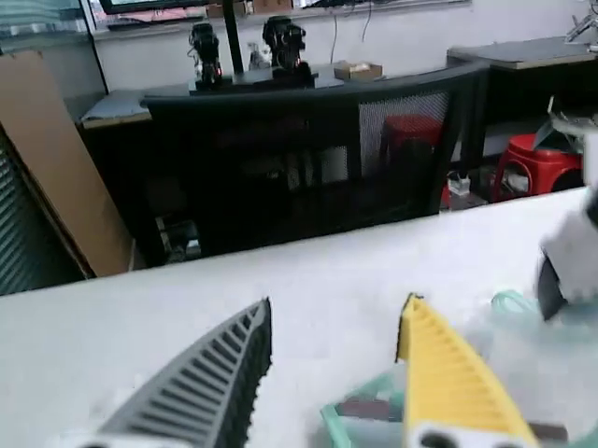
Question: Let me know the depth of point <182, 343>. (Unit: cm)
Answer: It's roughly 41.7 cm from the lens.

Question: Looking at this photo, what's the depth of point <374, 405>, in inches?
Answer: Maybe 12.0 in.

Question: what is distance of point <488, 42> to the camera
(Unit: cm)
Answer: 231.9 cm or so.

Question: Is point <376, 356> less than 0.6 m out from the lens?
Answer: Yes.

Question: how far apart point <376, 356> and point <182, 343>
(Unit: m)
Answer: It's about 0.188 m.

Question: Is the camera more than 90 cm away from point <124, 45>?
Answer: Yes.

